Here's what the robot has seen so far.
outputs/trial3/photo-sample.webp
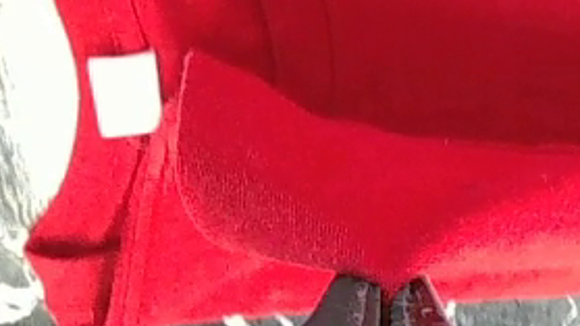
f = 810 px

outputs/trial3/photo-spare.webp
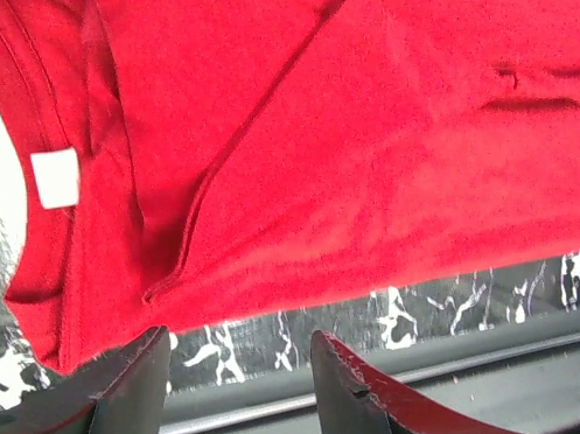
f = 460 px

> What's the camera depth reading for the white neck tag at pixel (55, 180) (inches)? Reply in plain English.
The camera is 8.6 inches from the white neck tag at pixel (55, 180).
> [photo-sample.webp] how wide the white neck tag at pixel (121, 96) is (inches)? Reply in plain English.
That'd be about 0.8 inches.
